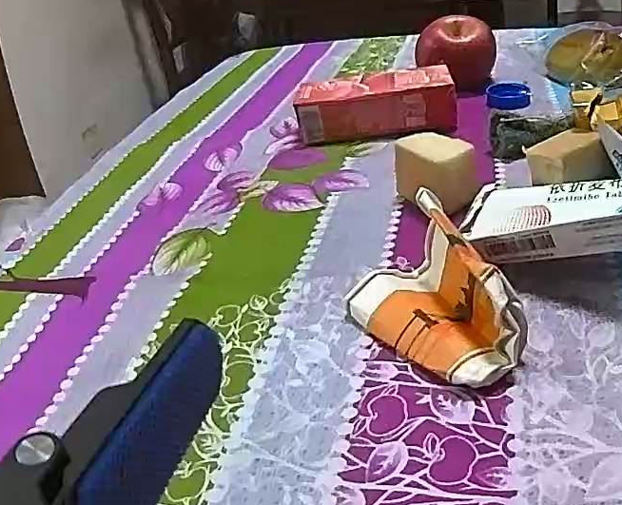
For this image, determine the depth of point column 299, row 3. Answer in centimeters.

137.5 cm

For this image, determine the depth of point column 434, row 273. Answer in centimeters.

27.9 cm

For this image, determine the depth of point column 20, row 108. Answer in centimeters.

150.0 cm

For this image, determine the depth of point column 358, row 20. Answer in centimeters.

139.4 cm

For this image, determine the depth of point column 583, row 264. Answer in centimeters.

28.1 cm

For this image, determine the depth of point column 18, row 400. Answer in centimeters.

27.7 cm

